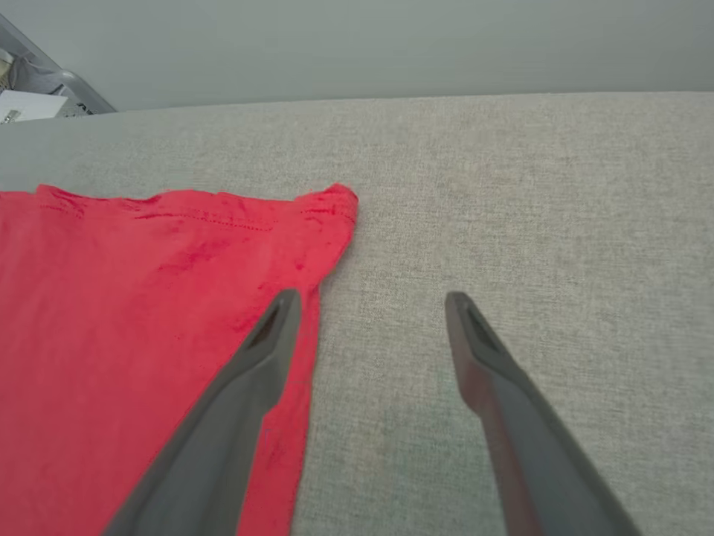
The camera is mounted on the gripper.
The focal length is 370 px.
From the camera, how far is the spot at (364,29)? Approximately 40.0 cm.
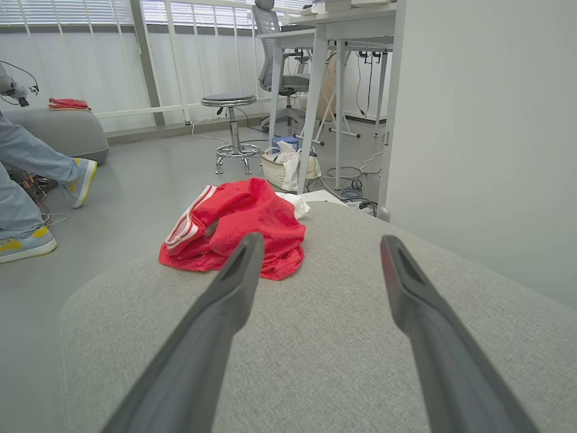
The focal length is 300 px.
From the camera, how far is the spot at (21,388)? Approximately 70.0 cm.
